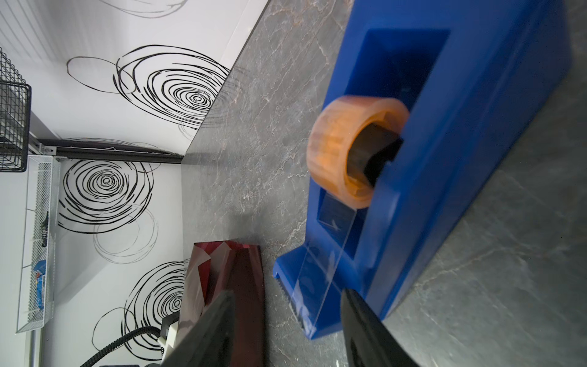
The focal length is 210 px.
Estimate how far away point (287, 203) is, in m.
0.236
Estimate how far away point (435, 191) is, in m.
0.075
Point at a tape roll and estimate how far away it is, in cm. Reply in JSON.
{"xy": [351, 112], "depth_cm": 7.6}
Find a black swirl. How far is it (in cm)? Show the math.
Pixel: (107, 189)
Edges: (104, 232), (107, 161)
Size in the image = √((107 - 104)² + (232 - 161)²) = 71 px
Actual size ≈ 24.4 cm
Depth = focal length × actual size / size in the image = 210 × 24.4 / 71 = 72.2 cm
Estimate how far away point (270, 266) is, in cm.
26.5
